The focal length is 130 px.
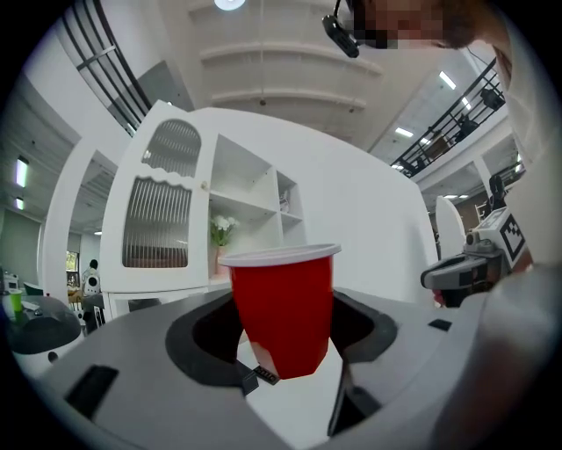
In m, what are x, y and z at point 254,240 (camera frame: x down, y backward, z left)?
(0.106, -0.821, 0.174)

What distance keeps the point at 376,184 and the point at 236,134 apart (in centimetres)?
177.3

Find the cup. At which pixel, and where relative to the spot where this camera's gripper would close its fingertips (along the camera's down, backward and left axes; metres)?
(286, 303), offset (-0.021, 0.061, 0.006)

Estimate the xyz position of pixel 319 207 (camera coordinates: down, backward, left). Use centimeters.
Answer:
(-13.8, -112.7, -32.6)

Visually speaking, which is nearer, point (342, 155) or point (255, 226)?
point (255, 226)

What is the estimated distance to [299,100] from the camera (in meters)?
2.978

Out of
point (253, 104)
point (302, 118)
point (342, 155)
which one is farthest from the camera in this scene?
point (302, 118)

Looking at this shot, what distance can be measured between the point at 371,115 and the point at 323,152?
12.483 ft

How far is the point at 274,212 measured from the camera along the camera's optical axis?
2.389 ft

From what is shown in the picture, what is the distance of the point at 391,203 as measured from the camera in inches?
51.48

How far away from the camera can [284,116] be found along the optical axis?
3.499m

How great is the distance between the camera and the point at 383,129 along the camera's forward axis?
3333mm

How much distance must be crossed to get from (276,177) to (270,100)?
3909 mm

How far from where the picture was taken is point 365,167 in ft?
4.702

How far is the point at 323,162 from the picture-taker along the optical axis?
1339mm

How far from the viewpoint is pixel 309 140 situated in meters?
1.457

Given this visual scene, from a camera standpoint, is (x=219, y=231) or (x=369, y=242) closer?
(x=219, y=231)

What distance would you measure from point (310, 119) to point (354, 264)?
451.4cm
